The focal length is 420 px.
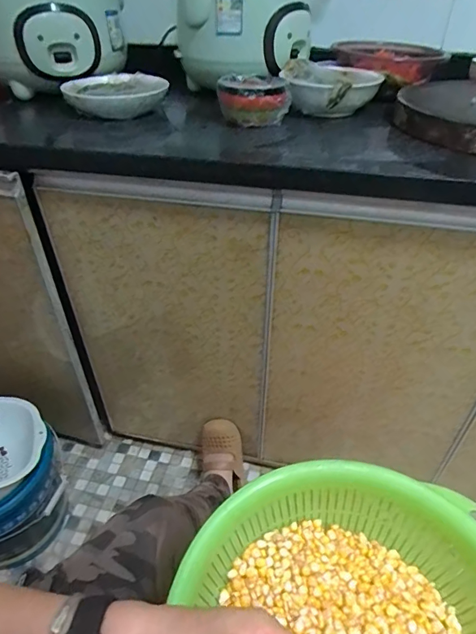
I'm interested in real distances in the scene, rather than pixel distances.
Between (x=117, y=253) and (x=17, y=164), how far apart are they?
0.721 ft

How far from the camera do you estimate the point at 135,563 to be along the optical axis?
533 mm

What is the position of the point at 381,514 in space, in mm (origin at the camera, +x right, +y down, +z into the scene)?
(153, 210, 447)

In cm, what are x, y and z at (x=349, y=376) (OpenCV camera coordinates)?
(21.4, 11.4, 80.7)

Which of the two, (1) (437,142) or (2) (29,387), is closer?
(1) (437,142)

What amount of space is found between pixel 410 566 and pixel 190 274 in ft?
1.730

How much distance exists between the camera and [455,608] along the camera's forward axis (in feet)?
1.329

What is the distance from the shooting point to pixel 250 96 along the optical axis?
0.636 meters

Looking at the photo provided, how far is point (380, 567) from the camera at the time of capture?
0.433m

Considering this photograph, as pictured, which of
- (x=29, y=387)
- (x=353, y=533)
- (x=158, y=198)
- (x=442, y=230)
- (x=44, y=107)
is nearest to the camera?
(x=353, y=533)

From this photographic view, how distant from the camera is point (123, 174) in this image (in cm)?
66.2

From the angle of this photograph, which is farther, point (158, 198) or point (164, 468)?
point (164, 468)

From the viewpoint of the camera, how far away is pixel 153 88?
724 millimetres

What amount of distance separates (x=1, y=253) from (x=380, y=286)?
2.325 feet

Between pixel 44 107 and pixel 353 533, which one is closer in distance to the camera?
pixel 353 533

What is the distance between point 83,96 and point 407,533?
82.0cm

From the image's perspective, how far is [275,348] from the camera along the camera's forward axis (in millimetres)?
813

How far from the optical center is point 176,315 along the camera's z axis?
818mm

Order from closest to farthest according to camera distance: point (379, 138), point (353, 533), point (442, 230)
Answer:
point (353, 533) → point (442, 230) → point (379, 138)

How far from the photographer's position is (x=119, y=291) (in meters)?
0.822

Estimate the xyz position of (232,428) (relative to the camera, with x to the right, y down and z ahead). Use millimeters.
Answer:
(-14, 256, 963)

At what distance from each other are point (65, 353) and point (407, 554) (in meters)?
0.759

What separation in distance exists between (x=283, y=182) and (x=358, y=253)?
164 millimetres
